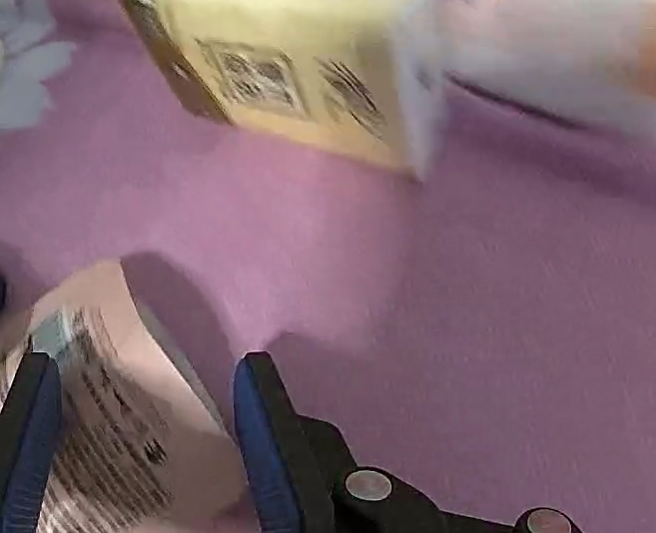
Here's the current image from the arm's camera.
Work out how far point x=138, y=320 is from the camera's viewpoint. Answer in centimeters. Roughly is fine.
12 centimeters.
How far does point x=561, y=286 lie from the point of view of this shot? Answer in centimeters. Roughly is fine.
13 centimeters.
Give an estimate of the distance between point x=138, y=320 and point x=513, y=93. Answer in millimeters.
104 millimeters.
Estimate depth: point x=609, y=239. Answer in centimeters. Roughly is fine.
13 centimeters.
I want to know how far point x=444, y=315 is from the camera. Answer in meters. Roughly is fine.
0.13 meters.
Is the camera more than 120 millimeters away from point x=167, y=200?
Yes.
